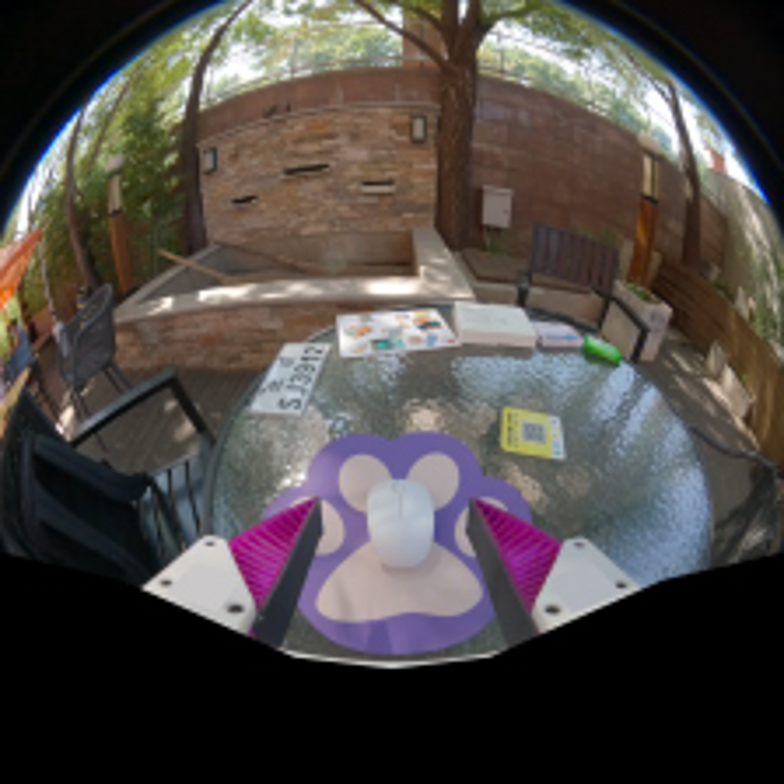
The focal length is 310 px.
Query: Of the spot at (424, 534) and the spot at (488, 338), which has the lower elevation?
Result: spot at (488, 338)
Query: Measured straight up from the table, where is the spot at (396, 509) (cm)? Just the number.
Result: 5.0
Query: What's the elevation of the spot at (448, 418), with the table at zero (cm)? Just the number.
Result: 0.0
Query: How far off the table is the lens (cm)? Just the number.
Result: 28.5
